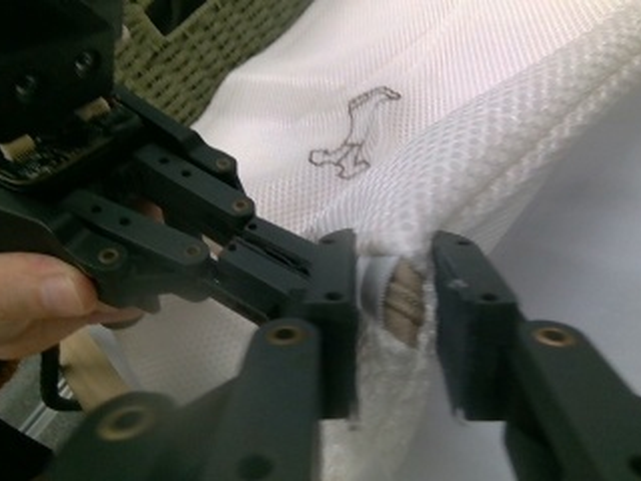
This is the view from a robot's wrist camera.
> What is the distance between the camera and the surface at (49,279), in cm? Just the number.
13.6
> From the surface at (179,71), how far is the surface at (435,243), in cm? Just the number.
36.8
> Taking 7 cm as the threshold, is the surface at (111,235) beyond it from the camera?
yes
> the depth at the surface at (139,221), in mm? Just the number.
141
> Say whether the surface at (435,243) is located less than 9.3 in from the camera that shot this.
yes
